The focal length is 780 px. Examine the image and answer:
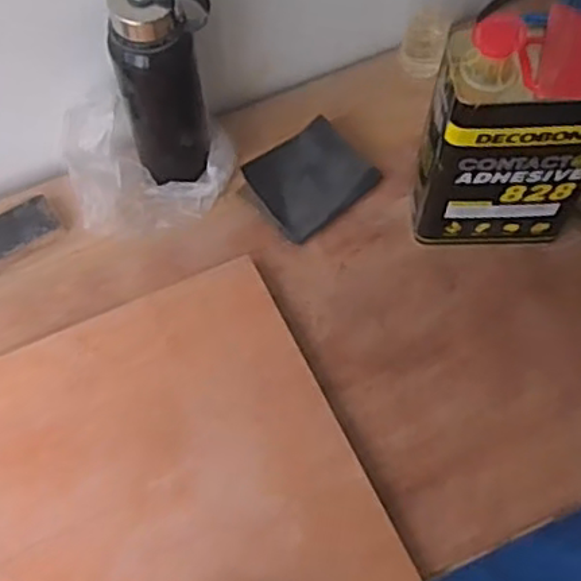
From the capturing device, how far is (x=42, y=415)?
788 mm

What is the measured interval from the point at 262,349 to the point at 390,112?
0.385 metres

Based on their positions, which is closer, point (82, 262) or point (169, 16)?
point (169, 16)

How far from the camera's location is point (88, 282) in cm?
87.4

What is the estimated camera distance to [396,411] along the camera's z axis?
802mm

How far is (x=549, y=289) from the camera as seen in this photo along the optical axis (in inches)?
33.95

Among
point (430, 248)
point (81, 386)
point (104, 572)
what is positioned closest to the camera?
point (104, 572)

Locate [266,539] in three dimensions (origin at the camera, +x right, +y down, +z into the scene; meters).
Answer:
(-0.023, 0.237, 0.727)

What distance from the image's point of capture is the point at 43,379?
2.670 ft

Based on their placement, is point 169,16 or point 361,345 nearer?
point 169,16

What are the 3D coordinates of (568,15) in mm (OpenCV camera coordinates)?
(250, -247, 722)

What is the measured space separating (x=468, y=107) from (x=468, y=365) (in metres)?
0.279

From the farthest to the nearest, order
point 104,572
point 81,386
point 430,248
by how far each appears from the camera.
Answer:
point 430,248, point 81,386, point 104,572

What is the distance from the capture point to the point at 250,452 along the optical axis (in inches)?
30.23

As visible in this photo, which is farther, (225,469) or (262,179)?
(262,179)

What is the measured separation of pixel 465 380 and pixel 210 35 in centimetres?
47.3

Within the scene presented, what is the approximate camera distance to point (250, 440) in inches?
30.45

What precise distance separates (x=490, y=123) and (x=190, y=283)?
0.362 m

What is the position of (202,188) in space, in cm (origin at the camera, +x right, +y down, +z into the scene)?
(-10.2, -11.9, 90.3)

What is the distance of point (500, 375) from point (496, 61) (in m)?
0.322

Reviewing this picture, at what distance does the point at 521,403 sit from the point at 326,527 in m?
0.242

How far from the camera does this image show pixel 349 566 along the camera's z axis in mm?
712

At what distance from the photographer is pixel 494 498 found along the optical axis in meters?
0.753
